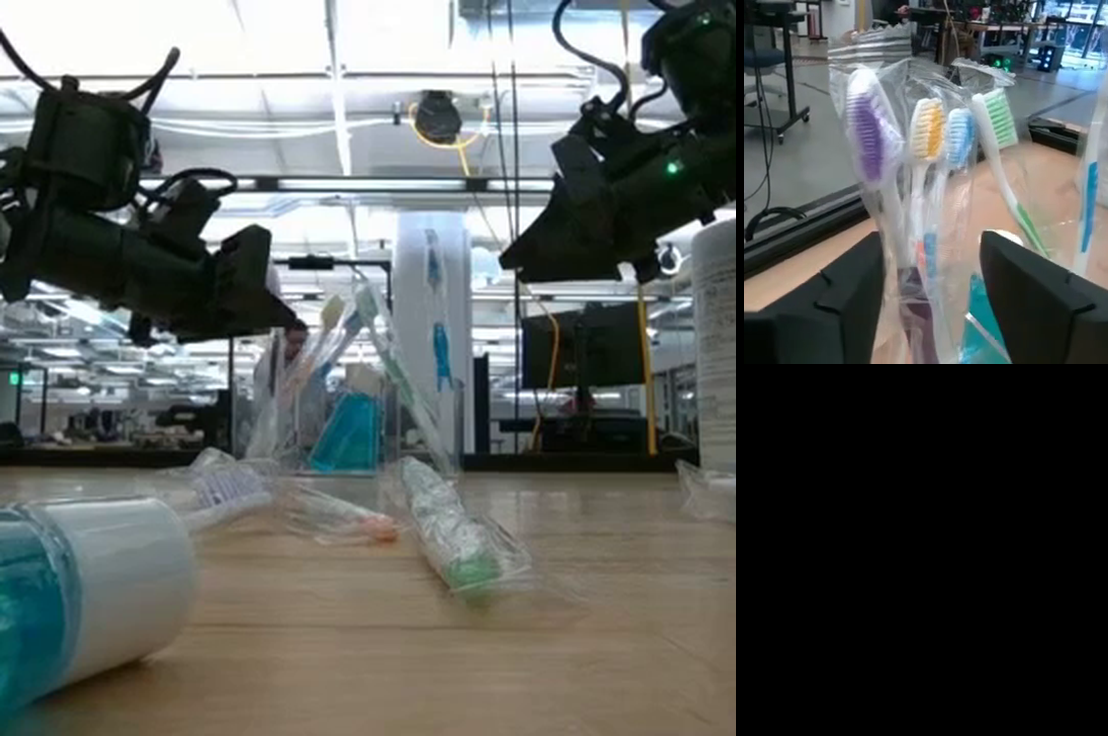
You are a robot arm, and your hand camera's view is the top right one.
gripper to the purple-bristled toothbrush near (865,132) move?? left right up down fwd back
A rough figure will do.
2 cm to the left, 3 cm up and 2 cm forward to reach the purple-bristled toothbrush near (865,132).
